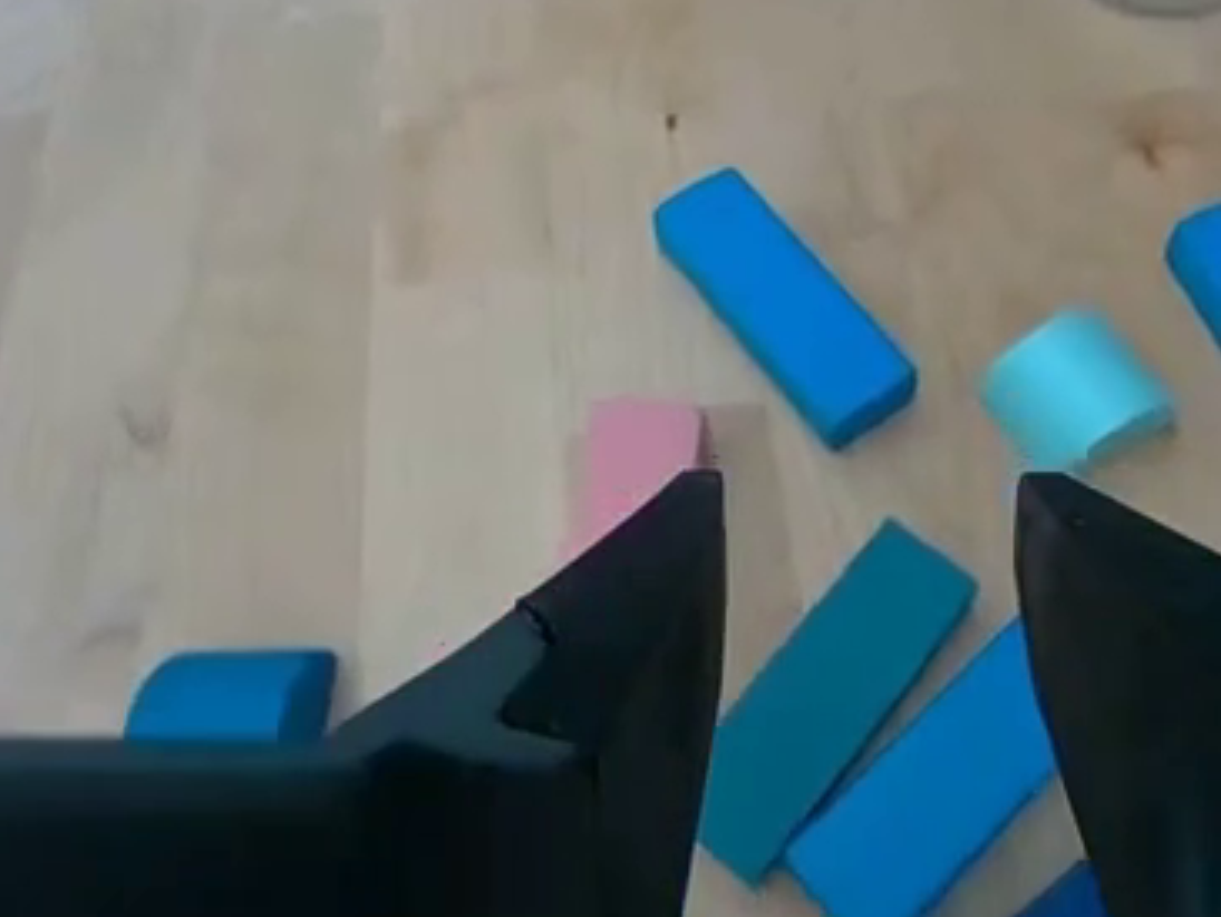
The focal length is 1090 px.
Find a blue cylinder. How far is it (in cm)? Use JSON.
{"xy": [1075, 399], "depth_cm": 23.9}
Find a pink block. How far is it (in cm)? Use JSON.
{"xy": [643, 433], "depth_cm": 23.9}
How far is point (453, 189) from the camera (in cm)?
29.2
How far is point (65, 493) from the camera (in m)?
0.248
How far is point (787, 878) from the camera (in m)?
0.204
